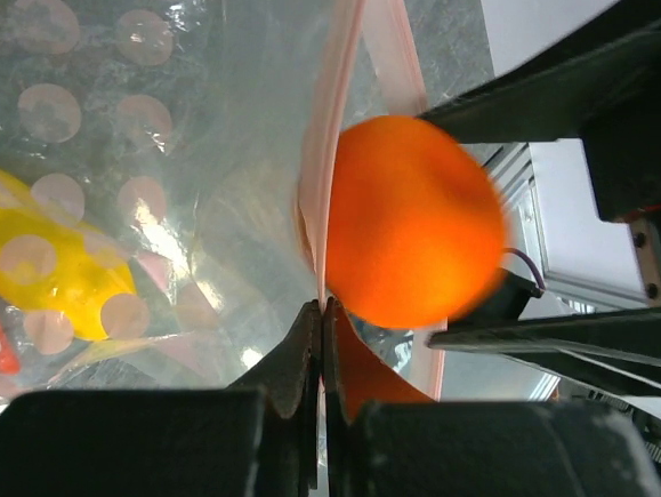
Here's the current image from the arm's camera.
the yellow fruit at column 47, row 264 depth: 27.3 cm
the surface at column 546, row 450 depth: 3.1 cm
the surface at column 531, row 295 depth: 45.4 cm
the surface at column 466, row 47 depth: 54.9 cm
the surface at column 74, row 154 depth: 30.1 cm
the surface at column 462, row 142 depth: 17.7 cm
